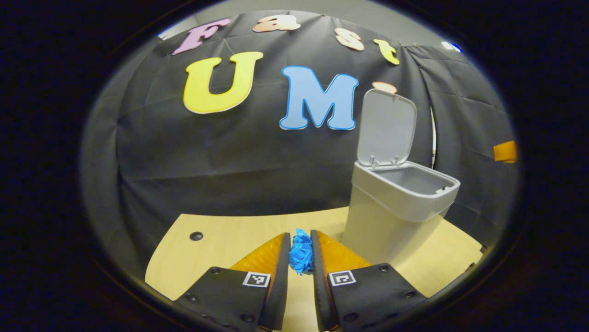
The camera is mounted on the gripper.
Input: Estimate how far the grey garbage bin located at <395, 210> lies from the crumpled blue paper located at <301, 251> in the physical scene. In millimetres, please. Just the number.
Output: 185
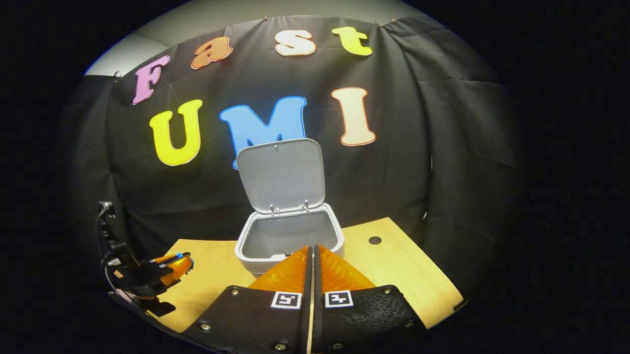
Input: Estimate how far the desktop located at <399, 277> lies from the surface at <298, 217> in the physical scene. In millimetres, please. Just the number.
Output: 403
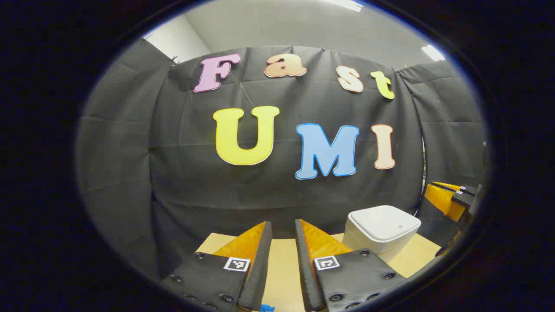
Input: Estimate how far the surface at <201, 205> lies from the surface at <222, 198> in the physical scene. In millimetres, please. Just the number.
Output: 166
